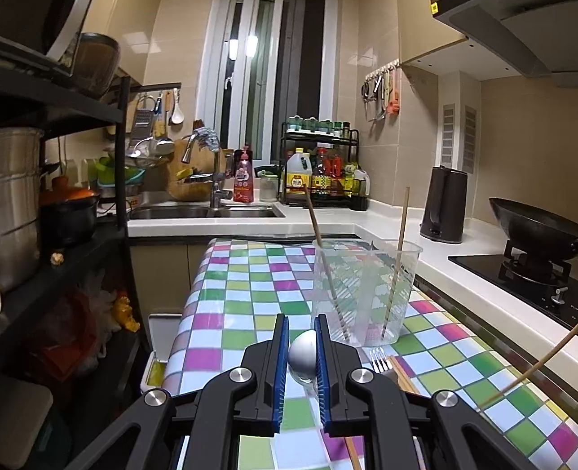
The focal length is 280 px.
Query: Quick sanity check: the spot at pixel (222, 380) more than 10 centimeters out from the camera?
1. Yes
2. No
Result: 2. No
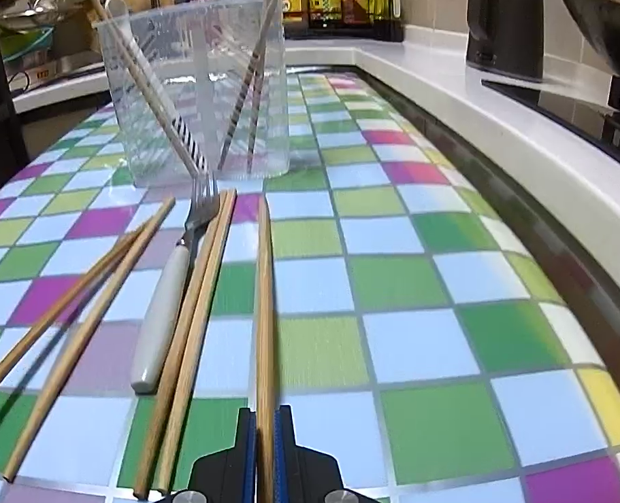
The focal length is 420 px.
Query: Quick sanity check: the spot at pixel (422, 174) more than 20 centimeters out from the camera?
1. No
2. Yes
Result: 2. Yes
